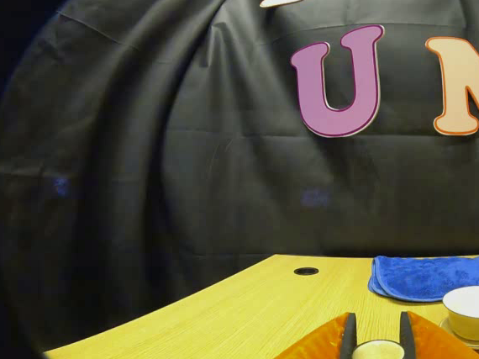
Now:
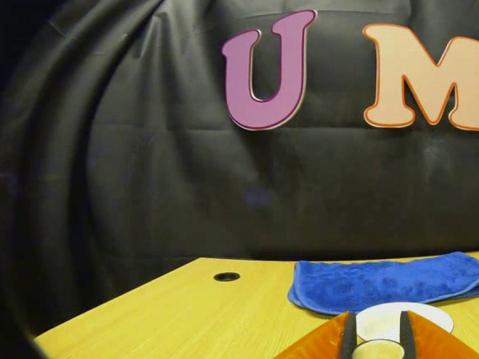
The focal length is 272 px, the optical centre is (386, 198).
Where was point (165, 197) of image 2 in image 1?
[243, 198]
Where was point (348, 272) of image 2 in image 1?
[422, 266]
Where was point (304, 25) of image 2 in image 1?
[373, 40]
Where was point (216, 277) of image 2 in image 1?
[296, 271]
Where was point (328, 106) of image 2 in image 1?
[399, 115]
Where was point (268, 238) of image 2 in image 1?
[344, 236]
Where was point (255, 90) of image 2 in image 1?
[330, 100]
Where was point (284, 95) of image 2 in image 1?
[359, 105]
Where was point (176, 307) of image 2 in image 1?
[264, 297]
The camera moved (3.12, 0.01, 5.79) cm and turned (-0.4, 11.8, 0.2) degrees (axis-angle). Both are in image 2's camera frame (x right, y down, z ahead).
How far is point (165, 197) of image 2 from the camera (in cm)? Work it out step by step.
Match in image 1: (243, 198)
Lens distortion: too large to triangulate
Estimated depth ≈ 48.6 cm
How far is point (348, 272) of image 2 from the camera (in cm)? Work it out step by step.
Match in image 1: (422, 266)
Lens distortion: too large to triangulate
Estimated depth ≈ 42.7 cm
